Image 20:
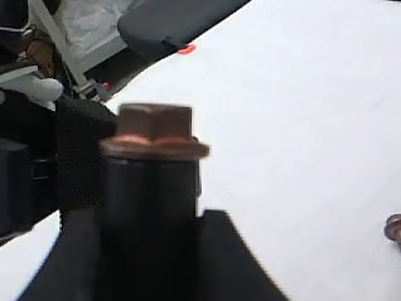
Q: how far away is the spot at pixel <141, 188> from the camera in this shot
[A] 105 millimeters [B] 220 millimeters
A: A
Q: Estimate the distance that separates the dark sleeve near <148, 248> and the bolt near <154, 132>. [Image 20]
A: 20 millimeters
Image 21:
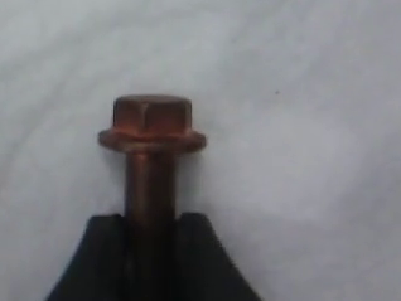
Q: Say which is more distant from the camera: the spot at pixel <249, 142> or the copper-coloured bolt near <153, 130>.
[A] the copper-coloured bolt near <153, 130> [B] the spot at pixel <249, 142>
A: B
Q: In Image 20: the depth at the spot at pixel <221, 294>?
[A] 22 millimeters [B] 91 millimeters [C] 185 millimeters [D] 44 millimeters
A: B
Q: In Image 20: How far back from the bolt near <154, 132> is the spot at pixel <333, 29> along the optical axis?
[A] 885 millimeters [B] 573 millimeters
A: B
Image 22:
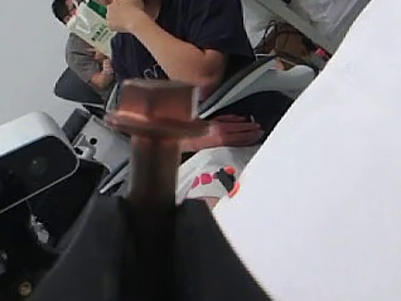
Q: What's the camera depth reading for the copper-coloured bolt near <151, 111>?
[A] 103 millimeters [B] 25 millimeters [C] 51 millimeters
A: A
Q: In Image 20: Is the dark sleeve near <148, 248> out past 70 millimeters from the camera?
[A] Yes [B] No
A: A
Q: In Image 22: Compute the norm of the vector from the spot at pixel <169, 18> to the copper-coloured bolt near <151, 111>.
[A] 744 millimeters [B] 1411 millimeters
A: B
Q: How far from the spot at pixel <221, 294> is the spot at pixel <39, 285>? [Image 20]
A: 26 millimeters
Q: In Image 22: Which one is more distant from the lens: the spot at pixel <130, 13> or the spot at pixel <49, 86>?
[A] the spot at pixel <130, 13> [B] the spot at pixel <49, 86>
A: B
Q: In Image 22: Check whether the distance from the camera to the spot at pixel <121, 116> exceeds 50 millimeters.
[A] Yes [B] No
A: A
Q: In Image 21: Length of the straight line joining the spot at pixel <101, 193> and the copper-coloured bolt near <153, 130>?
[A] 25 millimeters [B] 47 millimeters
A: A
